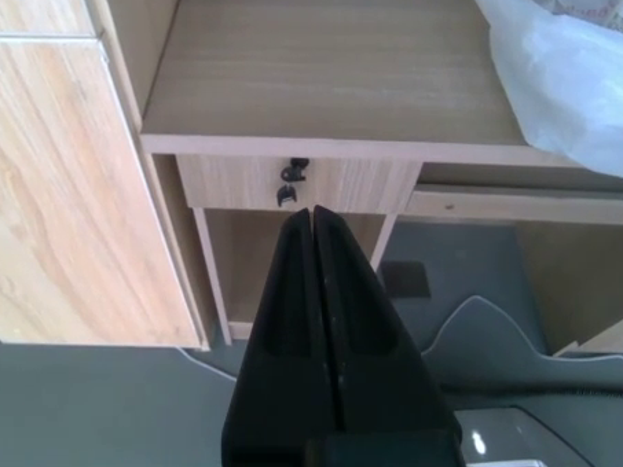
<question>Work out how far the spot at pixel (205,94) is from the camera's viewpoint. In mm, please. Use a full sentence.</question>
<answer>From the lens, the spot at pixel (205,94) is about 537 millimeters away.</answer>
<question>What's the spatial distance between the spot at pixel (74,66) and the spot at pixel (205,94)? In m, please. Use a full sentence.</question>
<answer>Measured in 3D, the distance from the spot at pixel (74,66) to the spot at pixel (205,94) is 0.154 meters.</answer>
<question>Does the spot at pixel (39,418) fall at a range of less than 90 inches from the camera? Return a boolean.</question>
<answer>True</answer>
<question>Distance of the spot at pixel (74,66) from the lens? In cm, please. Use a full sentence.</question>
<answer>Looking through the camera, the spot at pixel (74,66) is about 42.1 centimeters away.</answer>
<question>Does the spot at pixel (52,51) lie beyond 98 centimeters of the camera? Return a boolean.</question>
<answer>False</answer>
